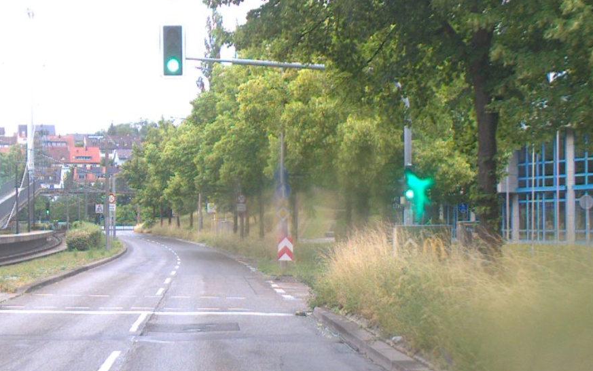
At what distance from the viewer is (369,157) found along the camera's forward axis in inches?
1439

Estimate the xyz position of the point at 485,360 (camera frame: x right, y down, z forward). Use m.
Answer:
(1.65, 1.46, 9.68)

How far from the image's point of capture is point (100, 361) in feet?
44.3

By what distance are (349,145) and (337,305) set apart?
16139 mm

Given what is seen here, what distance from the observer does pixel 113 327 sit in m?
18.5

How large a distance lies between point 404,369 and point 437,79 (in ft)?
20.1

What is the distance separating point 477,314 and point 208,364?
458 cm

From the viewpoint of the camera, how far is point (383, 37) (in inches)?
664

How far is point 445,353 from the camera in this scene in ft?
38.2

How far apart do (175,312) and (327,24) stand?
839 centimetres

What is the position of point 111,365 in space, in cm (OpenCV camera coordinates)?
(-226, 210, 1323)

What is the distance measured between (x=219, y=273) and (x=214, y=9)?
22957mm

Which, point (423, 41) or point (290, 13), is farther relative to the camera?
point (423, 41)

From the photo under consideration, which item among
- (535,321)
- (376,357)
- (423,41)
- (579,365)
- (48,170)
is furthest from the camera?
(48,170)

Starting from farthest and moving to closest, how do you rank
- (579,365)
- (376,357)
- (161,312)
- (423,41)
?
(161,312)
(423,41)
(376,357)
(579,365)

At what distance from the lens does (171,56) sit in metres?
27.4

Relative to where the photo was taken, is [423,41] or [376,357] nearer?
[376,357]

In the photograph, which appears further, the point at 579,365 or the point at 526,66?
the point at 526,66

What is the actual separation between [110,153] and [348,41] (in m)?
46.8

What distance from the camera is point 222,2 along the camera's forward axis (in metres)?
14.9

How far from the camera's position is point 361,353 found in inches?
582

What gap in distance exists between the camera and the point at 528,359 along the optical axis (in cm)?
874

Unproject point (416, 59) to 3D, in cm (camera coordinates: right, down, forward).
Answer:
(160, -159, 1481)
